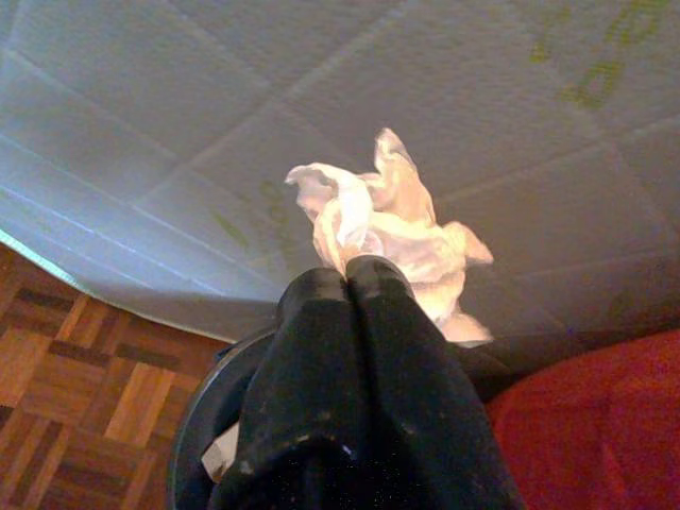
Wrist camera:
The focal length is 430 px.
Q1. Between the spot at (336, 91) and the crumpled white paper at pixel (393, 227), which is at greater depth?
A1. spot at (336, 91)

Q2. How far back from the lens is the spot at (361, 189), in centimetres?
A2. 12.3

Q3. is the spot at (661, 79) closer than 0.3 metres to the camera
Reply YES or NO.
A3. YES.

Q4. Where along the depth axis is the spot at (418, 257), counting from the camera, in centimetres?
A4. 13.7

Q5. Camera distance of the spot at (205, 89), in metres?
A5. 0.222

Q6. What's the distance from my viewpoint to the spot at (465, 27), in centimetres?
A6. 15.8

